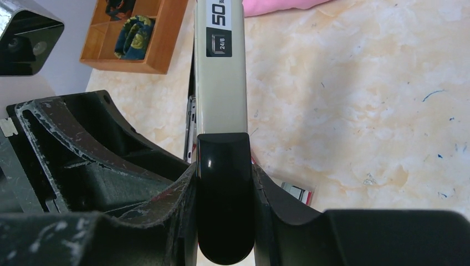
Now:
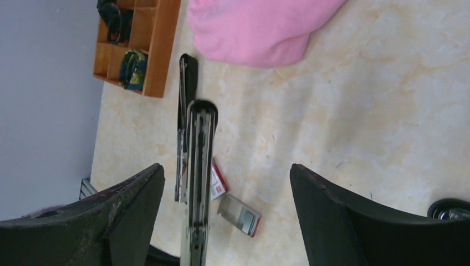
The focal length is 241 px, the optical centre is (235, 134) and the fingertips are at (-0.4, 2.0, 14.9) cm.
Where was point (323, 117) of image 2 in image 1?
[393, 46]
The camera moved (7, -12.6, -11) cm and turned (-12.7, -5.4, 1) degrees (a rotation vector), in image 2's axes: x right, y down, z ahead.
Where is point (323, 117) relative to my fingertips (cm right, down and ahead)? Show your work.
In image 1: (393, 46)
Lens distortion: small
Without the rotation = (393, 46) rotated by (12.7, 5.4, -1) degrees = (448, -35)
Parallax in y = -35 - 117 = -152 px
Pixels from centre = -35 - 134 = -169 px
Depth = (focal length * move down - pixels from centre * move ahead) / parallax = (241 * (-12.6) - (-169) * (-11)) / (-152) = (-3036.6 - 1859) / (-152) = -4895.6 / (-152) = 32.2 cm
Right of the camera = (x - centre x) * depth / focal length = (323 - 235) * 32.2 / 241 = 11.8 cm
Down from the camera = (y - centre y) * depth / focal length = (117 - 134) * 32.2 / 241 = -2.3 cm
Offset = (right, down, depth) - fingertips = (11.8, -2.3, 32.2) - (-0.4, 2.0, 14.9) = (12.2, -4.3, 17.3) cm
Is that point where the fingertips would close? no
